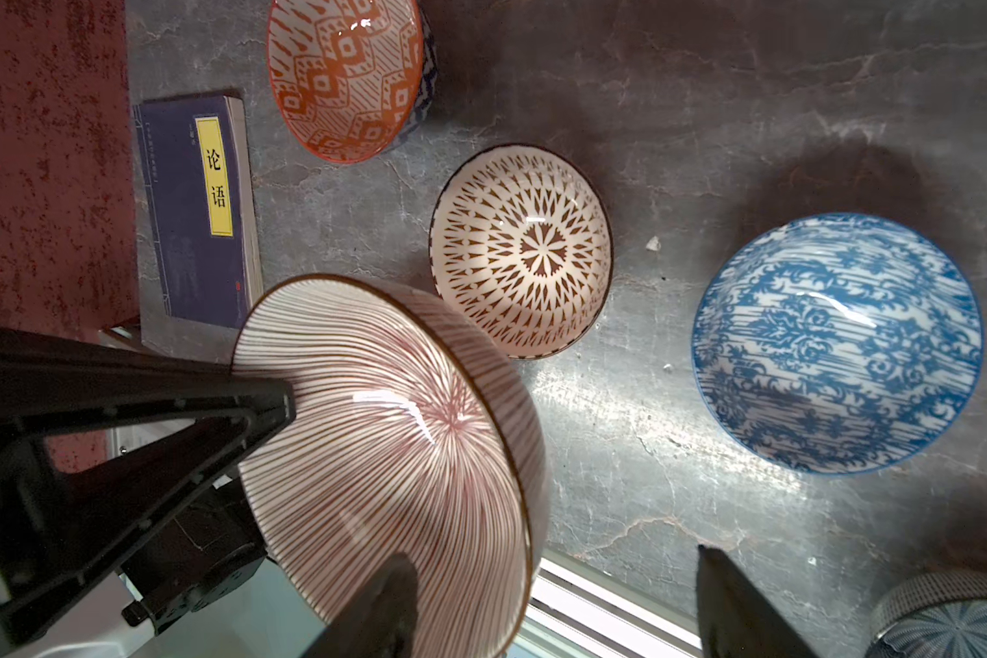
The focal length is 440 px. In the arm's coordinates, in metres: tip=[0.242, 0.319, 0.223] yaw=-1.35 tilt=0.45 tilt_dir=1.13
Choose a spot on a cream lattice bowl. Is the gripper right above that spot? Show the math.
Cream lattice bowl: at (520, 245)
Going straight down, the gripper lands at: (665, 353)
Gap right in the image ≈ -0.094 m
Gap up in the image ≈ 0.063 m
Image right, in the arm's axes = (cos(yaw), sin(yaw)) = (cos(-1.35), sin(-1.35)) = (0.219, -0.976)
Image up, in the arm's axes = (-sin(yaw), cos(yaw)) = (0.976, 0.219)
Move = gap right * image right + gap up * image up = -0.094 * (0.219, -0.976) + 0.063 * (0.976, 0.219) = (0.041, 0.106) m
Target = tip + move = (0.242, 0.319) + (0.041, 0.106) = (0.283, 0.425) m
Length of the move = sqrt(0.041^2 + 0.106^2) = 0.114 m
Lined up (within 0.02 m)? 0.114 >= 0.02, so no
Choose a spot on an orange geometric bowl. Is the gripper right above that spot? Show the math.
Orange geometric bowl: at (343, 23)
Going straight down, the gripper lands at: (665, 353)
Gap right in the image ≈ -0.218 m
Gap up in the image ≈ 0.199 m
Image right, in the arm's axes = (cos(yaw), sin(yaw)) = (cos(-1.35), sin(-1.35)) = (0.219, -0.976)
Image up, in the arm's axes = (-sin(yaw), cos(yaw)) = (0.976, 0.219)
Move = gap right * image right + gap up * image up = -0.218 * (0.219, -0.976) + 0.199 * (0.976, 0.219) = (0.146, 0.256) m
Target = tip + move = (0.242, 0.319) + (0.146, 0.256) = (0.388, 0.575) m
Length of the move = sqrt(0.146^2 + 0.256^2) = 0.295 m
Lined up (within 0.02 m)? 0.295 >= 0.02, so no
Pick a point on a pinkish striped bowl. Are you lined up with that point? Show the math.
Pinkish striped bowl: at (403, 464)
Going straight down, the gripper lands at: (665, 353)
Gap right in the image ≈ -0.080 m
Gap up in the image ≈ -0.014 m
Image right, in the arm's axes = (cos(yaw), sin(yaw)) = (cos(-1.35), sin(-1.35)) = (0.219, -0.976)
Image up, in the arm's axes = (-sin(yaw), cos(yaw)) = (0.976, 0.219)
Move = gap right * image right + gap up * image up = -0.080 * (0.219, -0.976) + (-0.014) * (0.976, 0.219) = (-0.031, 0.075) m
Target = tip + move = (0.242, 0.319) + (-0.031, 0.075) = (0.211, 0.394) m
Length of the move = sqrt((-0.031)^2 + 0.075^2) = 0.081 m
Lined up (within 0.02 m)? 0.081 >= 0.02, so no
